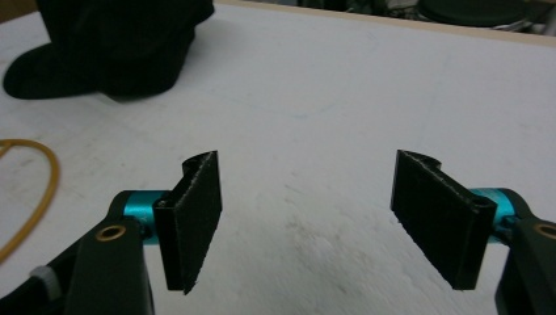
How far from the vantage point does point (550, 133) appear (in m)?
0.202

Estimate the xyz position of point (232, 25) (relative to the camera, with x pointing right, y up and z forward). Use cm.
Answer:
(-6.1, 18.0, 38.8)

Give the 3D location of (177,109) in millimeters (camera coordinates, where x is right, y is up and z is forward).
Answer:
(-91, 43, 259)

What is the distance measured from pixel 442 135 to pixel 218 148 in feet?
0.550

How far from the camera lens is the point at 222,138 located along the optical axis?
226 mm

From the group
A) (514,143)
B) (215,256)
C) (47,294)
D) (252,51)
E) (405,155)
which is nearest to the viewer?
(47,294)

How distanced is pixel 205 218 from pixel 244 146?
0.135m

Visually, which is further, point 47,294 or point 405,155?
point 405,155

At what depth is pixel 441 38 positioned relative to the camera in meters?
0.314

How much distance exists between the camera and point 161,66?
266 millimetres

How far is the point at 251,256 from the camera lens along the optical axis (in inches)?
6.06

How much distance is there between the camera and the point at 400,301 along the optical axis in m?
0.134

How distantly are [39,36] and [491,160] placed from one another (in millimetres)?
580

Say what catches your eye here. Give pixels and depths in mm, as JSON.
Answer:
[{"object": "cap", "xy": [112, 45], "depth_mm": 244}]

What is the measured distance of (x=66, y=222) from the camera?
18.2 cm

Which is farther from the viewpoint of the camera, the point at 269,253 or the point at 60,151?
the point at 60,151

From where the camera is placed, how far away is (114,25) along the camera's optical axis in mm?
239

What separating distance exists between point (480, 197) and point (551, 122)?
209mm
